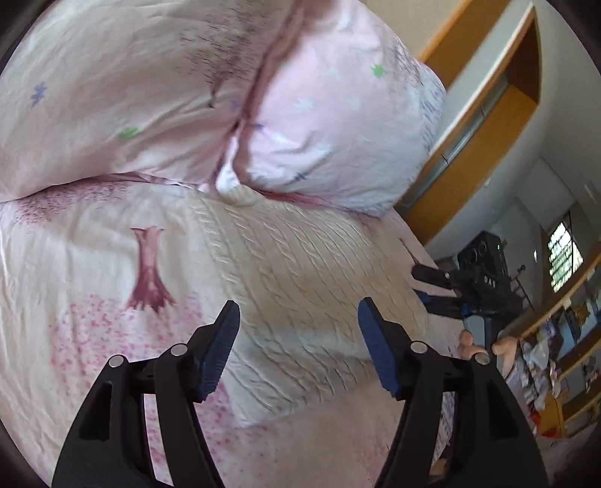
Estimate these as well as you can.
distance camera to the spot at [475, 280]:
21 cm.
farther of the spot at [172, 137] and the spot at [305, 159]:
The spot at [305, 159].
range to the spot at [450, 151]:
134 cm.
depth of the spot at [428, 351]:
7 cm.
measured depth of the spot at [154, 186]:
26 cm.
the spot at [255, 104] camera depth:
28 cm.
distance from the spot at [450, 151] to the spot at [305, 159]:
159 cm.
